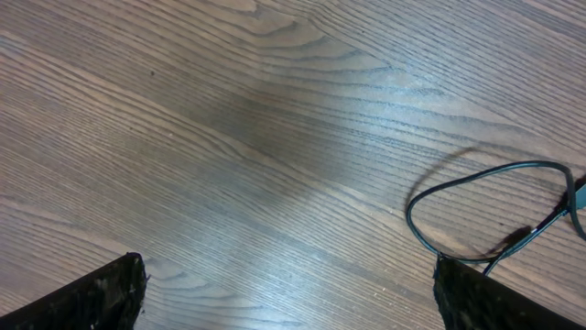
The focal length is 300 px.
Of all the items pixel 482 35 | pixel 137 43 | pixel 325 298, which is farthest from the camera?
pixel 325 298

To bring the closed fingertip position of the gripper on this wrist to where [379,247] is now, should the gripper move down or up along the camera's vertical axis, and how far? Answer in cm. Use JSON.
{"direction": "down", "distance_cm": 5.0}

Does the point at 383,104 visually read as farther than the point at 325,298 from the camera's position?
No

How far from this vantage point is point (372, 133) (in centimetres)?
28.2

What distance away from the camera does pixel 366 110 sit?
0.278 m

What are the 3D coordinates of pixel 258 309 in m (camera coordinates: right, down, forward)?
(-0.039, 0.161, 0.332)

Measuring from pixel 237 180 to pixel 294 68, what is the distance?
0.122 m

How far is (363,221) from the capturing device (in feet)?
0.989

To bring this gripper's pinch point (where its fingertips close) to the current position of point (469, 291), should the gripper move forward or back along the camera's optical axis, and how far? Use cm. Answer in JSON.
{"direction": "back", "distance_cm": 1.8}

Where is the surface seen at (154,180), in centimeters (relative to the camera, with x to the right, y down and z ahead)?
(-14.5, 1.5, 30.8)

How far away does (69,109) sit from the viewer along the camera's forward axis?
0.978ft

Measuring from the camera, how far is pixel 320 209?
0.990ft

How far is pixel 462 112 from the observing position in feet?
0.894

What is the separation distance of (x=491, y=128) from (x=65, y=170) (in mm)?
429

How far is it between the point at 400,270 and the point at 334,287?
72 mm

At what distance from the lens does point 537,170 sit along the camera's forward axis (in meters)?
0.279

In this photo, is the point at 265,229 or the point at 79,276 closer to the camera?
the point at 265,229

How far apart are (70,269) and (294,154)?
11.51 inches

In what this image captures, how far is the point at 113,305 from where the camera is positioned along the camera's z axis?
80mm

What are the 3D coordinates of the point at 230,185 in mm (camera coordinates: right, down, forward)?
(-65, 20, 303)

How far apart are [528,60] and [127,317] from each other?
33.8 centimetres

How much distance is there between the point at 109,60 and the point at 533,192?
0.429 meters

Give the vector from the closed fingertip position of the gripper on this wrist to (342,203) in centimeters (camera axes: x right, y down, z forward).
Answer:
(5.0, 0.5, 20.4)

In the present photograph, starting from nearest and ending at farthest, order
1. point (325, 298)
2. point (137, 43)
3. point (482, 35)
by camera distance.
point (482, 35) → point (137, 43) → point (325, 298)

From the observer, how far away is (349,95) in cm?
27.6

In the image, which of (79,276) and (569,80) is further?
(79,276)

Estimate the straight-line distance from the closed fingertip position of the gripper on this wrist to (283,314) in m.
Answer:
0.271
